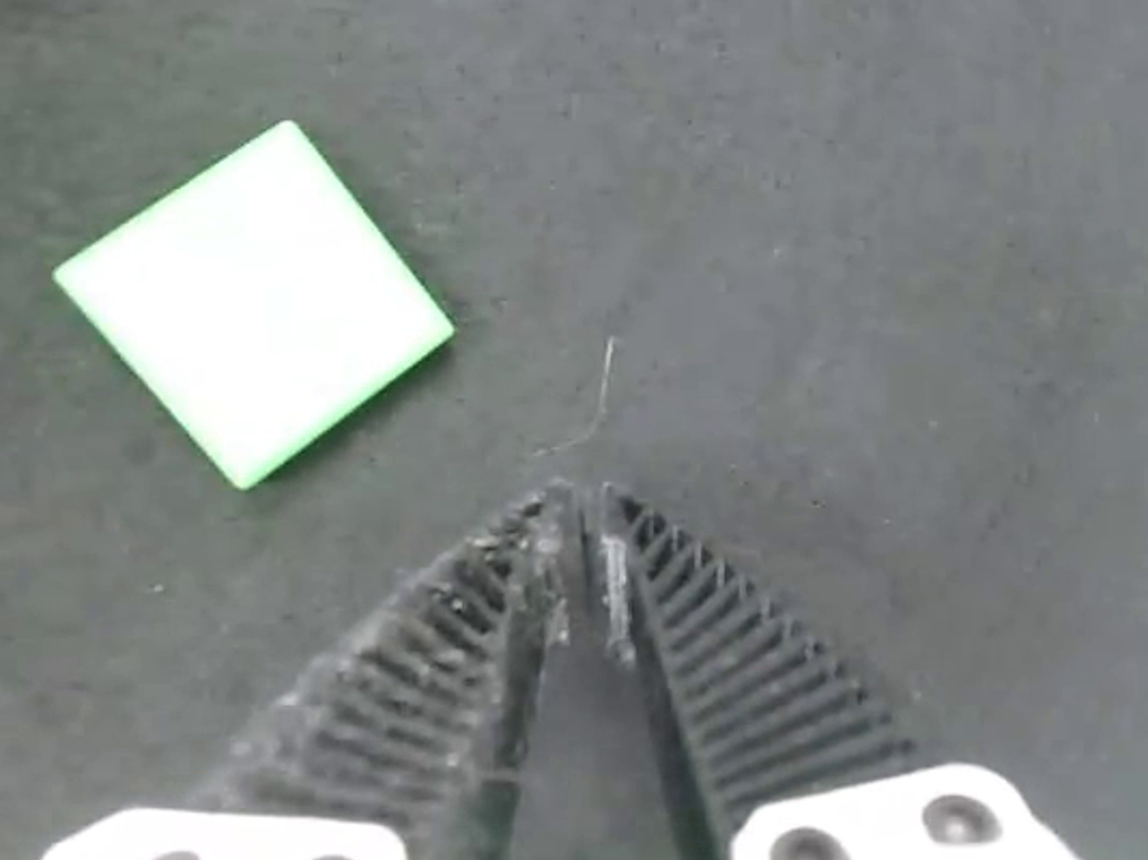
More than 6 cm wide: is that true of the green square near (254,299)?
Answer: no
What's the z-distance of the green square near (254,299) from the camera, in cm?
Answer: 13.5 cm
